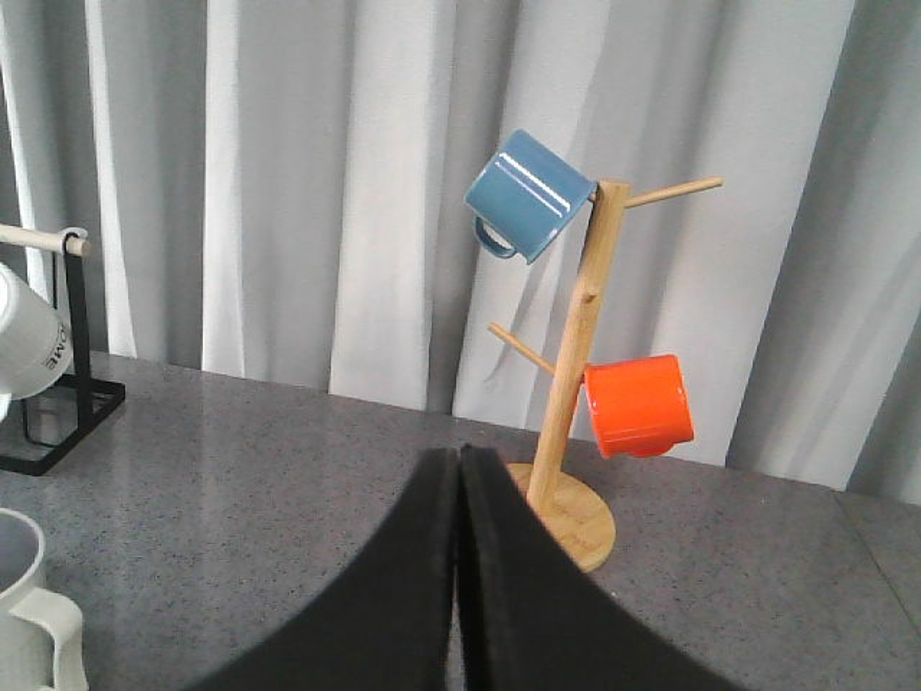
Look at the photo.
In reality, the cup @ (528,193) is seven centimetres wide.
